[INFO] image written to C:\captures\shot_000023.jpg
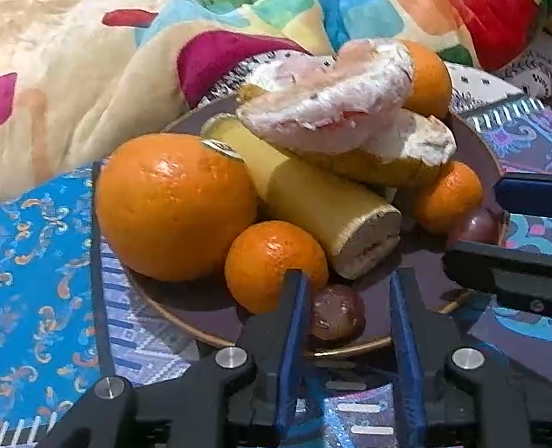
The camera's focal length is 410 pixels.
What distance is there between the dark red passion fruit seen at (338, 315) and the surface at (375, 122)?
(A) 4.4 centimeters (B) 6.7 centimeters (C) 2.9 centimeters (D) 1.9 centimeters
(B)
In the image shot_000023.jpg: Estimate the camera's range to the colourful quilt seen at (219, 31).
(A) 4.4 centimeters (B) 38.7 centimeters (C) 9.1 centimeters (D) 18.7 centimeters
(B)
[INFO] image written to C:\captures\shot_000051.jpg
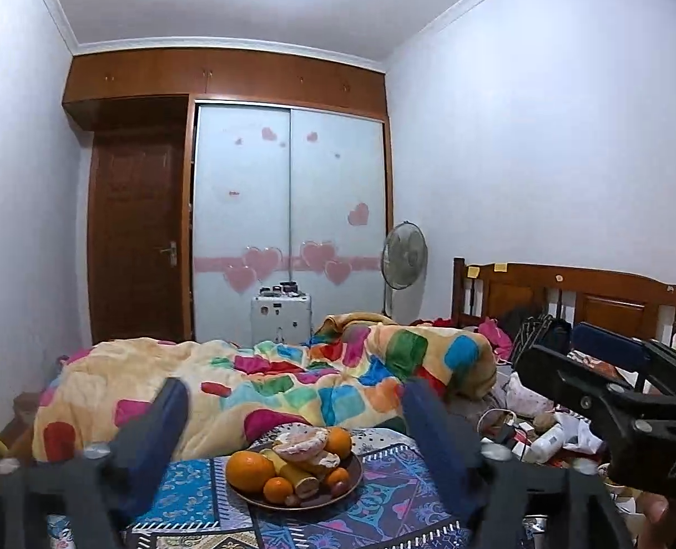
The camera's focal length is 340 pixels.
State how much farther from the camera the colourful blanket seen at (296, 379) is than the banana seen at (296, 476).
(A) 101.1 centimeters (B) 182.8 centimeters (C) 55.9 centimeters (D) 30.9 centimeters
(C)
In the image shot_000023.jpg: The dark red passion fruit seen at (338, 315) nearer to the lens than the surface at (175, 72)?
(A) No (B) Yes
(B)
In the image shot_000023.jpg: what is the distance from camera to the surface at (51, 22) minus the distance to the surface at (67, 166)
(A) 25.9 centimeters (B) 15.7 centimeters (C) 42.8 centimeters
(B)
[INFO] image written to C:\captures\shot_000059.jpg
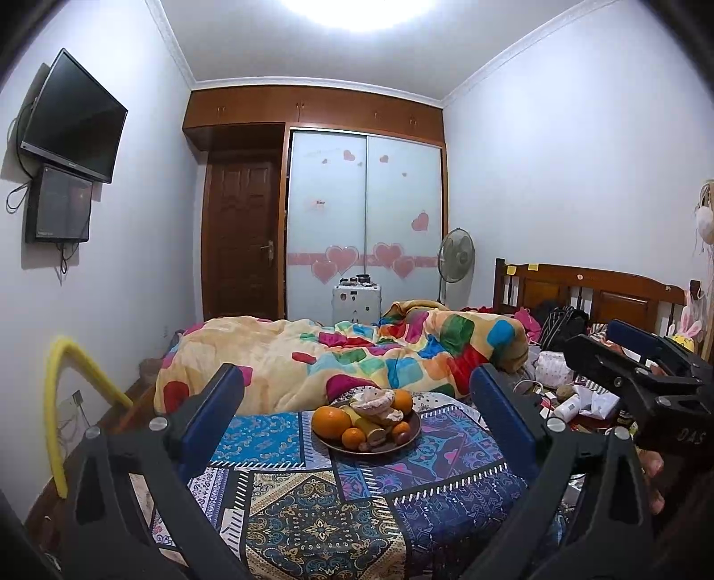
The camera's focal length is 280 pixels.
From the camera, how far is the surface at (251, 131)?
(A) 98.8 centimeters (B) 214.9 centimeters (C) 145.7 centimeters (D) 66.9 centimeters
(B)
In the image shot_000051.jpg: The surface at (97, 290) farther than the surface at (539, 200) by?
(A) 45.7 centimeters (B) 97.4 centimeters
(B)
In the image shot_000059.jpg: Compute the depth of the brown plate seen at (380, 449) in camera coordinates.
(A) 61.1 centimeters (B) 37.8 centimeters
(B)
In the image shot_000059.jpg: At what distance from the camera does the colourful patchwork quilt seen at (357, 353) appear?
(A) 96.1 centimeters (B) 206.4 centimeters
(A)
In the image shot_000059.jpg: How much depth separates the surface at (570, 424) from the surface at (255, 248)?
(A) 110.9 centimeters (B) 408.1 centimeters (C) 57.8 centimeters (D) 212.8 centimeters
(D)
